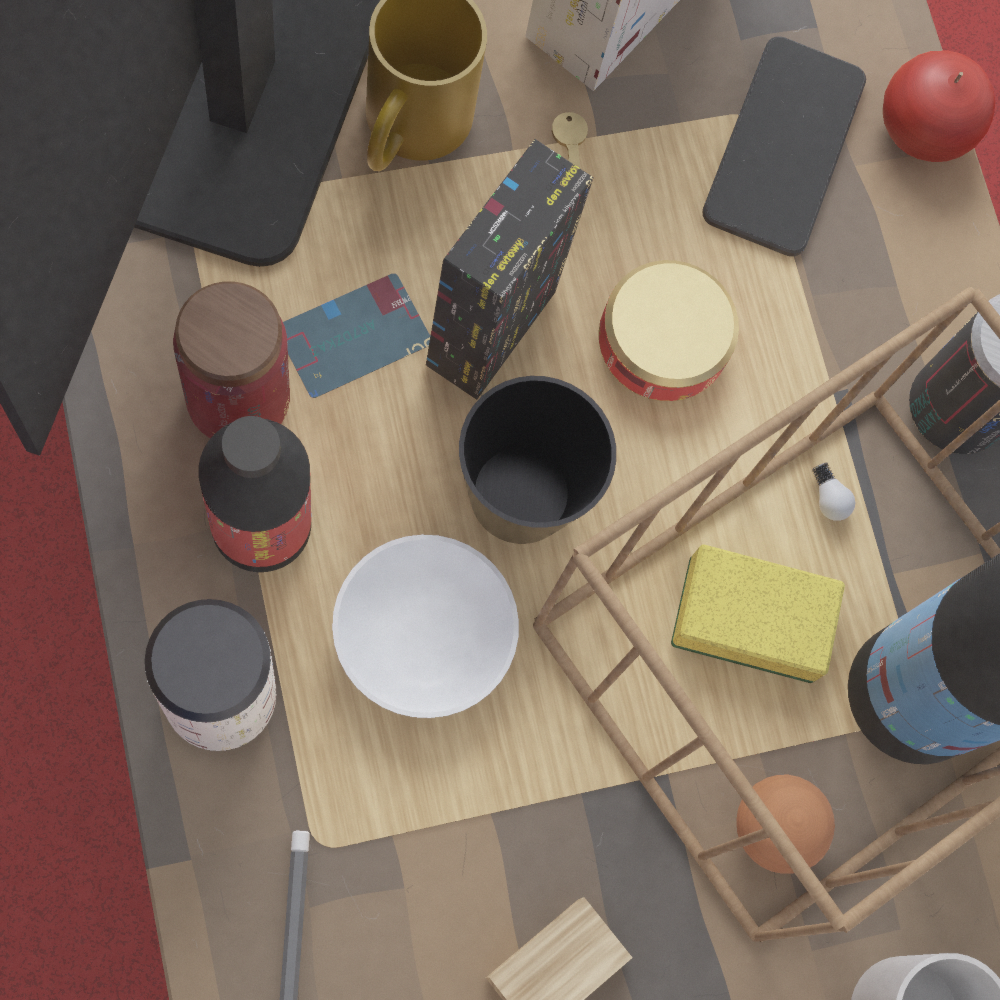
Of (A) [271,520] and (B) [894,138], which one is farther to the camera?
(B) [894,138]

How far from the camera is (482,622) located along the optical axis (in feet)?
3.48

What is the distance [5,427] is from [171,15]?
3.565ft

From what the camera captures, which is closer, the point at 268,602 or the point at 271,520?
the point at 271,520

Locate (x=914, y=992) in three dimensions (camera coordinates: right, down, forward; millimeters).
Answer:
(243, 289, 1032)

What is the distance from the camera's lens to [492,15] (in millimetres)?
1183

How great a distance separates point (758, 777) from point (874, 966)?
127mm

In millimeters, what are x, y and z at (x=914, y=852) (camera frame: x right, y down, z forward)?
(249, 212, 1059)

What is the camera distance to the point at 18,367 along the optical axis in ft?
2.92

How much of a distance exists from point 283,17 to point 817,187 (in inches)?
14.52

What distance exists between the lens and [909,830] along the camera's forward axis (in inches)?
40.37

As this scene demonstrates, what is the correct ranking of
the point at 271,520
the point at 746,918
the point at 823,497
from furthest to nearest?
the point at 823,497, the point at 746,918, the point at 271,520

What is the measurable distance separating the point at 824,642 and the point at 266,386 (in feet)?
1.19

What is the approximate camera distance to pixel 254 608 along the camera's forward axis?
1059 mm

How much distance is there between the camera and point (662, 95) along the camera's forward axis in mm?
1180

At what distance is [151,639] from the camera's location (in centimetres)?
92.9

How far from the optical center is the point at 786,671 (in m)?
1.06
